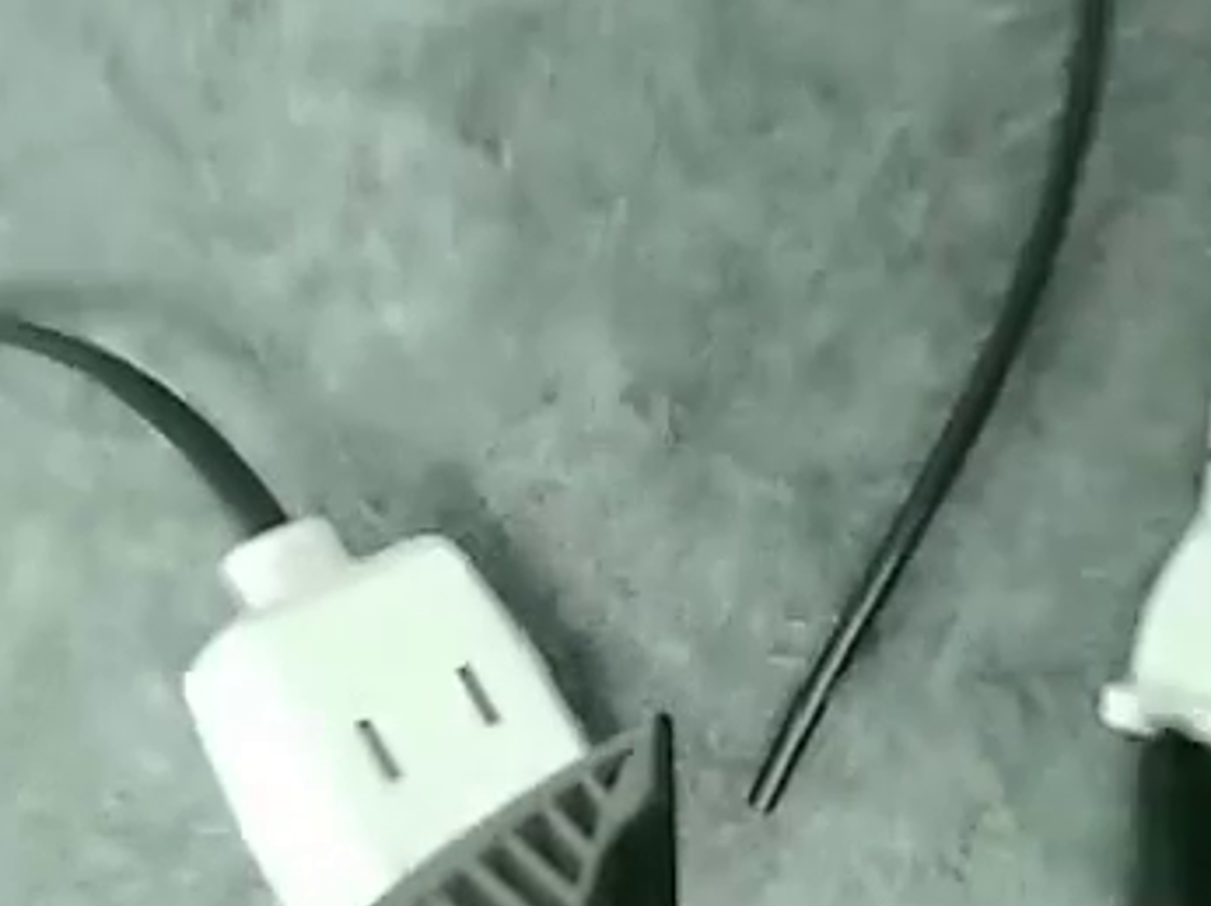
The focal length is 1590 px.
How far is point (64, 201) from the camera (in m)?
0.175
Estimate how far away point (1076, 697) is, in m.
0.155
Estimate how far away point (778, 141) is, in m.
0.155
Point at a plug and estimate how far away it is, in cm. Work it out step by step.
Pixel: (379, 704)
Endpoints: (221, 786), (493, 593)
Apparent size = √((493 − 221)² + (786 − 593)²) = 334 px
True size ≈ 3.2 cm
Depth = focal length × true size / apparent size = 1590 × 3.2 / 334 = 15.2 cm
